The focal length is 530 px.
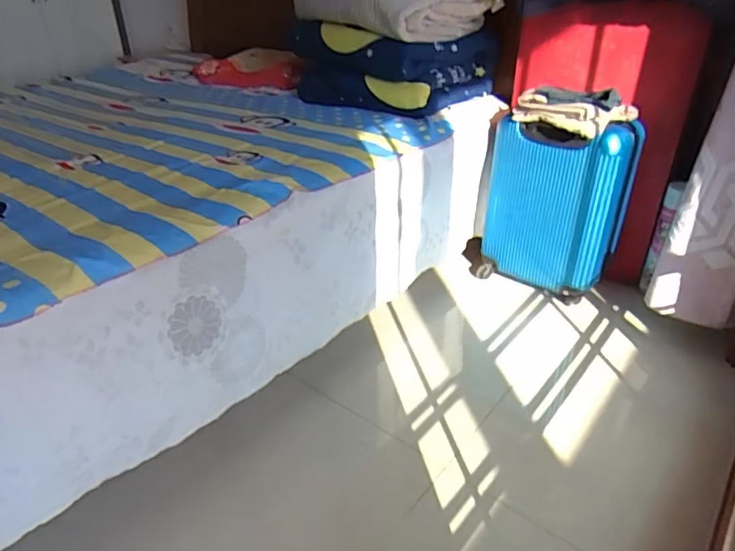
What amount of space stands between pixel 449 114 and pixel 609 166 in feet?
1.636

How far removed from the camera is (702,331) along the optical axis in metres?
1.385

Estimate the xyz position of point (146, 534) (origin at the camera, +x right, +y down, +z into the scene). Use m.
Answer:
(-0.417, 0.489, 0.996)

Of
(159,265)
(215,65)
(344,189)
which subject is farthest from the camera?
(215,65)

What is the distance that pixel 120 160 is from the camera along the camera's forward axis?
4.174ft

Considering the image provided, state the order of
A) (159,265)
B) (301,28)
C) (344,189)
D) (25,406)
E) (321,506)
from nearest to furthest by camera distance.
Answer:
(25,406), (159,265), (321,506), (344,189), (301,28)

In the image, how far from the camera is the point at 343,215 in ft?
3.820

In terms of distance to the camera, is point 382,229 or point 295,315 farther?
point 382,229

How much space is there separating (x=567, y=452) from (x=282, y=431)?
0.631 meters

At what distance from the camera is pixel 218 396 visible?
102.2 centimetres

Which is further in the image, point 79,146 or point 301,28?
point 301,28

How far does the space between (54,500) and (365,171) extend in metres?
0.870

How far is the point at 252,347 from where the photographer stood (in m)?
1.075

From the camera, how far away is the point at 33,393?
0.751 meters

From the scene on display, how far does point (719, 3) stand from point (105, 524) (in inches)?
65.84

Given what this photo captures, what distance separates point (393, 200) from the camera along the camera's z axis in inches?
52.06

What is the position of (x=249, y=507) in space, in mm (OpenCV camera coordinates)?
(-232, 456, 1038)

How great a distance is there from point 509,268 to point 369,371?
558 mm

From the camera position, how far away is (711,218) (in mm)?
1268

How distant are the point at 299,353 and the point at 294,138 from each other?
573 mm

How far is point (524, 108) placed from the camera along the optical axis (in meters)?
1.357

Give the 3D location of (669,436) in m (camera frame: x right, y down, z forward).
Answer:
(0.736, 0.392, 1.303)

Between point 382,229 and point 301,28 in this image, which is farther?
point 301,28
